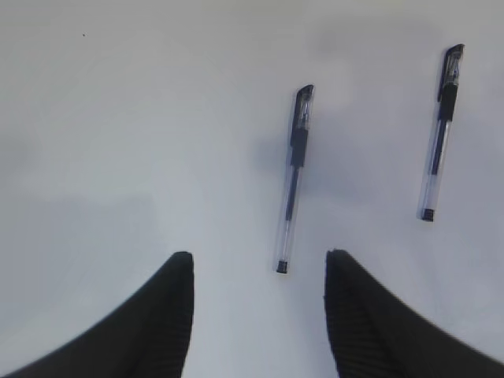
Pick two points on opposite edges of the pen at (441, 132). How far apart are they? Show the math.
Physical span ≈ 14.9 cm
Edge pixels: (427, 221), (455, 46)
Apparent span = √((455 − 427)² + (221 − 46)²) = 177 px
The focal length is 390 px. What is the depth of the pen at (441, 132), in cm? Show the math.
Distance from the camera = focal length × physical span / apparent span = 390 × 14.9 / 177 = 32.8 cm
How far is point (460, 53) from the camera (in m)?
0.323
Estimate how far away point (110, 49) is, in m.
0.326
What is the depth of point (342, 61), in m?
0.328
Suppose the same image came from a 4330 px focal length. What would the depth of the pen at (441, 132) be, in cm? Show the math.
Distance from the camera = focal length × physical span / apparent span = 4330 × 14.9 / 177 = 364.5 cm
